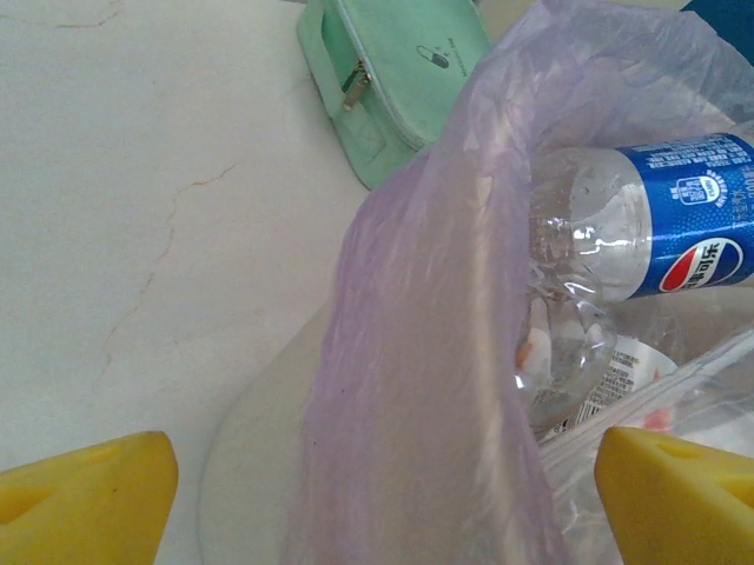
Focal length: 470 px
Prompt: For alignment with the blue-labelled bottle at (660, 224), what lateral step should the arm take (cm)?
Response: 8.7 cm to the right

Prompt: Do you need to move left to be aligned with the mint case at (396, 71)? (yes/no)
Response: no

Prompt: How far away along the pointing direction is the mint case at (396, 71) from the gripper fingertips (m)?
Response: 0.423 m

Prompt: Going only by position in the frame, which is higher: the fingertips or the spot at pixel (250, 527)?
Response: the fingertips

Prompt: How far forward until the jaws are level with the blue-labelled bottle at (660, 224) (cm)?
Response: 7.0 cm

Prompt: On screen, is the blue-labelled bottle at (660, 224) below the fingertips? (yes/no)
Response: no

